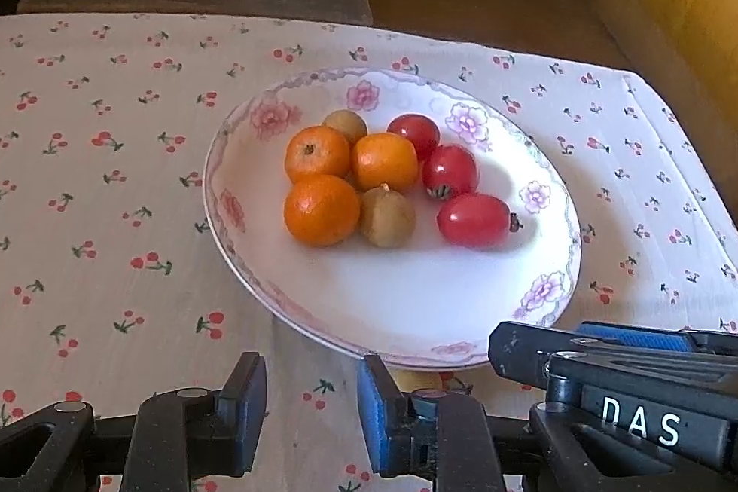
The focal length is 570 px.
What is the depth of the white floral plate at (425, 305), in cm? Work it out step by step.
Physical span ≈ 18.2 cm
Edge pixels: (204, 168), (579, 265)
Span in the image = √((579 − 204)² + (265 − 168)²) = 387 px
Distance = focal length × physical span / span in the image = 570 × 18.2 / 387 = 26.8 cm
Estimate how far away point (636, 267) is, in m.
0.300
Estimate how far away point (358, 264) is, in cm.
26.7
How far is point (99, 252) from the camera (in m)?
0.252
